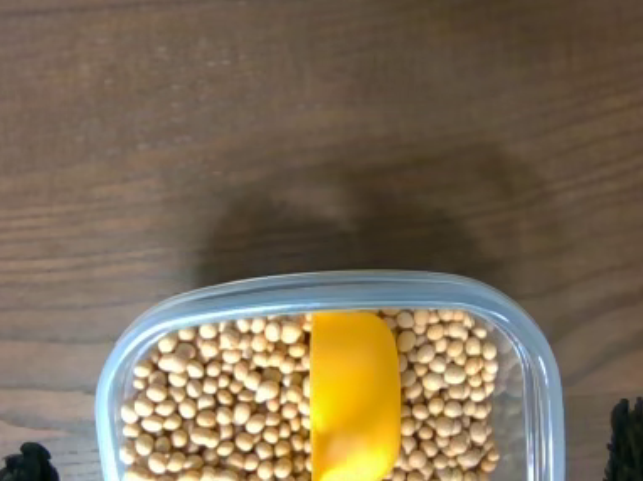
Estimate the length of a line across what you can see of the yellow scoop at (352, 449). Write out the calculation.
Actual size ~ 3.2 cm
Edges: (312, 450), (399, 449)
Size in the image = sqrt((399 - 312)**2 + (450 - 449)**2) = 87 px
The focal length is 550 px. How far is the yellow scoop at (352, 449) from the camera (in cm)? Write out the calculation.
Distance = focal length * actual size / size in the image = 550 * 3.2 / 87 = 20.2 cm
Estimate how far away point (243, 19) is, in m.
0.24
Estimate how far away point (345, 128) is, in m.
0.24
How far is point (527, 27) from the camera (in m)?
0.23
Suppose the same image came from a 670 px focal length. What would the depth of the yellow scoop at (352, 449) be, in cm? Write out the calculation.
Distance = focal length * actual size / size in the image = 670 * 3.2 / 87 = 24.6 cm
